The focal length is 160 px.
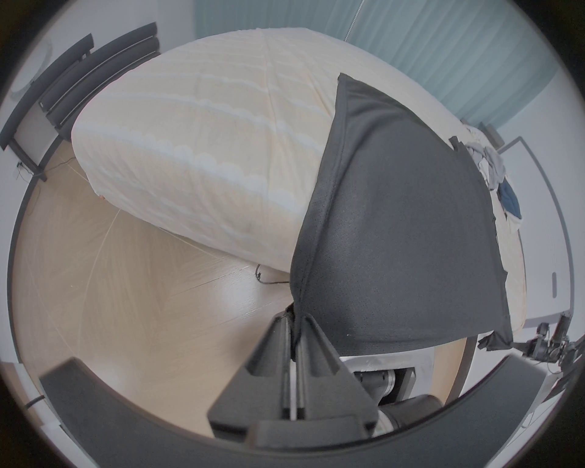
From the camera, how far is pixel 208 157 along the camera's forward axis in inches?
5.20

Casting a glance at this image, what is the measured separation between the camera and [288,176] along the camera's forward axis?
14.1cm

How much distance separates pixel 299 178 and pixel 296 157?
25mm

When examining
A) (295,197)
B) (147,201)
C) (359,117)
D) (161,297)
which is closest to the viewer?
(295,197)

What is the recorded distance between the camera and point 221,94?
0.157 metres

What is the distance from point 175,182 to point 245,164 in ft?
0.273

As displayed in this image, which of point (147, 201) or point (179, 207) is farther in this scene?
point (147, 201)

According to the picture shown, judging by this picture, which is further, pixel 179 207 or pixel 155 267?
pixel 155 267

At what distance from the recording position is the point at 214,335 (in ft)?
1.432

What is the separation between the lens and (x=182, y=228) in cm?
24.9

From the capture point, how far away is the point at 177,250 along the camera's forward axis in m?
0.485

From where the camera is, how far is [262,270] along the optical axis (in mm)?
521

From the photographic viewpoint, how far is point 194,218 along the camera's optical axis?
19.2cm

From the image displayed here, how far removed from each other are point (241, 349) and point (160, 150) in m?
0.568

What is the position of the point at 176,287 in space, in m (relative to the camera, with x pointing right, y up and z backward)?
(-0.388, -0.181, -0.450)

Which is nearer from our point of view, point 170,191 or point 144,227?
point 170,191

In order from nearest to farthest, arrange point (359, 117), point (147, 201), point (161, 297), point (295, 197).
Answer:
point (295, 197)
point (359, 117)
point (147, 201)
point (161, 297)

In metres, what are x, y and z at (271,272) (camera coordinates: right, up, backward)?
(-0.065, -0.128, -0.521)

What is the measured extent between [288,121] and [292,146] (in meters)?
0.042

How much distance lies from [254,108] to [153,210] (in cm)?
23.8

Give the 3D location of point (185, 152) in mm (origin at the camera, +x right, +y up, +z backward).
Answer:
(-105, 81, -129)

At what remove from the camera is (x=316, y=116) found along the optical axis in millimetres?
177

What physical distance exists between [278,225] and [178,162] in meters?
0.122
